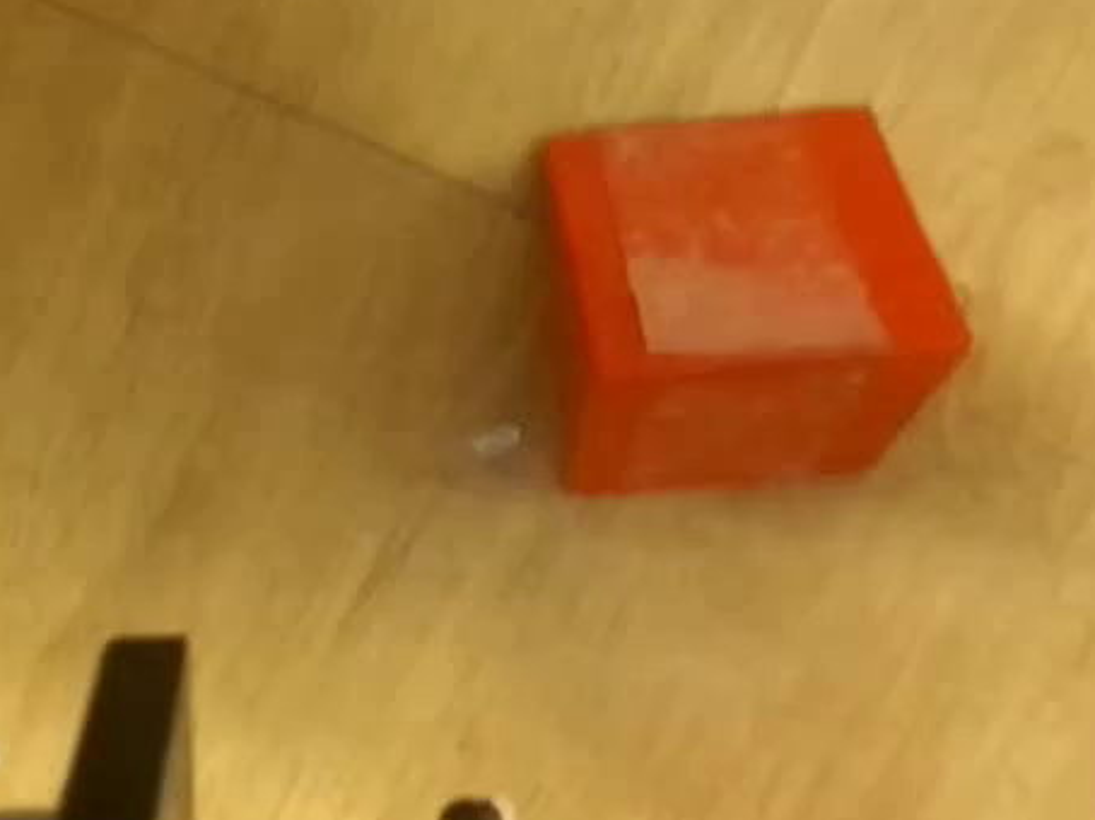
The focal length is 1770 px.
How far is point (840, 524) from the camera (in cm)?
23.1
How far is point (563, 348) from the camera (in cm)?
21.0
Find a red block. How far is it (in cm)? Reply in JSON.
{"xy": [770, 334], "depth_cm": 18.3}
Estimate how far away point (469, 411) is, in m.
0.227
